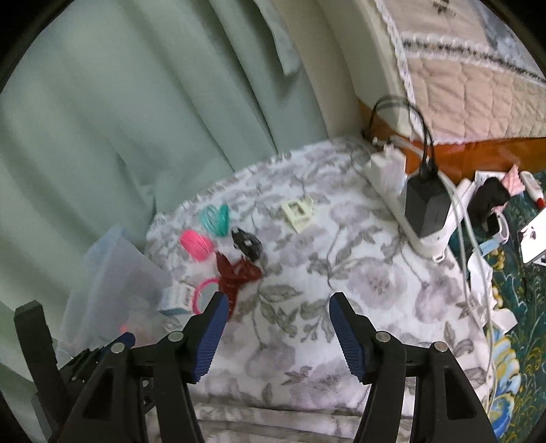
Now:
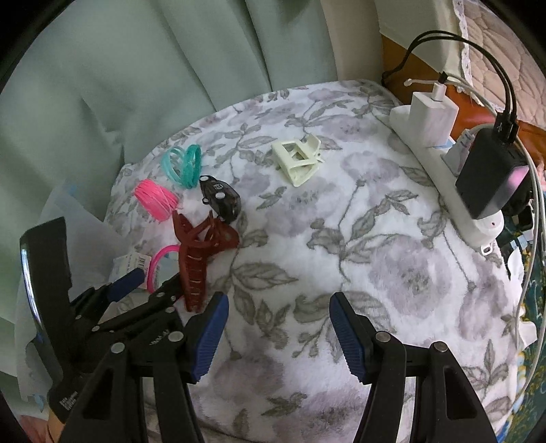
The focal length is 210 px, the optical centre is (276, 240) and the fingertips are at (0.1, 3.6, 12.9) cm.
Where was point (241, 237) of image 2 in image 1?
[264, 269]
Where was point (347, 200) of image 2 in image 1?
[333, 238]
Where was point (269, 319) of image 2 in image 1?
[284, 319]
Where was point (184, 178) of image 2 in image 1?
[218, 230]
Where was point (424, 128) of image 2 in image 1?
[381, 180]
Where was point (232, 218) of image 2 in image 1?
[256, 258]
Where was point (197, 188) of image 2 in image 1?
[229, 237]
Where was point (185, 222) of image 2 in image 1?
[226, 261]
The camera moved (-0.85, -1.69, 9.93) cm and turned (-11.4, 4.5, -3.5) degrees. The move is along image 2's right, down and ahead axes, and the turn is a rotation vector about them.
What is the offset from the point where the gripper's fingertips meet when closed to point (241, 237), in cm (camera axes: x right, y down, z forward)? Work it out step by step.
Match in image 1: (264, 269)
Lens distortion: small
With the camera's turn undone = (264, 269) rotated by (11.4, -4.5, 3.5) degrees = (247, 226)
Parallax in y = 226 - 237 = -11 px
Pixels from centre = 226 - 240 = -14 px
Depth = (focal length * move down - pixels from centre * move ahead) / parallax = (210 * (-1.69) - (-14) * 9.93) / (-11) = (-354.9 - (-139.02)) / (-11) = -215.88 / (-11) = 19.6 cm
Right of the camera = (x - centre x) * depth / focal length = (241 - 276) * 19.6 / 210 = -3.3 cm
Down from the camera = (y - centre y) * depth / focal length = (237 - 240) * 19.6 / 210 = -0.3 cm
From the fingertips = (right, down, depth) - fingertips = (-3.3, -0.3, 19.6) - (0.1, 3.6, 12.9) = (-3.4, -3.9, 6.7) cm
If I closed now, would that point be between the fingertips? no
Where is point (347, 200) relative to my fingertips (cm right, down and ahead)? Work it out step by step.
Match in image 1: (333, 238)
Lens distortion: too large to triangulate
Estimated depth ~ 18.5 cm
Right of the camera ~ 6.6 cm
Down from the camera ~ -3.7 cm
From the fingertips = (right, down, depth) - fingertips = (6.6, -3.7, 18.5) - (0.1, 3.6, 12.9) = (6.5, -7.3, 5.6) cm
If I closed now, would that point be between the fingertips? no
